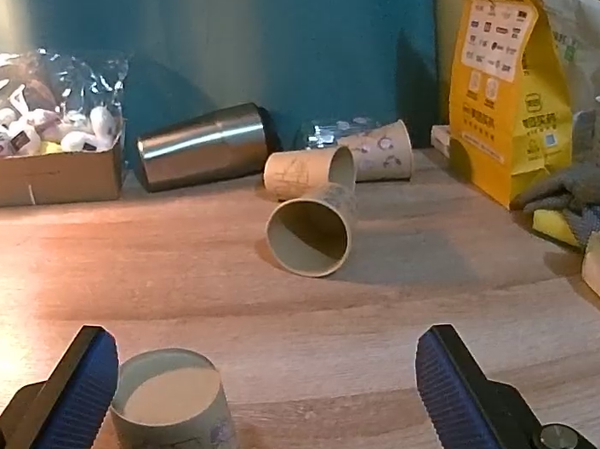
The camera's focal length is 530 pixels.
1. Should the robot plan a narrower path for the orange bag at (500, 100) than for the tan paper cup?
no
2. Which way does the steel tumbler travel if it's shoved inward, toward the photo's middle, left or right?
right
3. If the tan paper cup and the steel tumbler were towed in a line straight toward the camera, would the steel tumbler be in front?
no
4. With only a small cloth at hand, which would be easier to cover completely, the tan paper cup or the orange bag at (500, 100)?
the tan paper cup
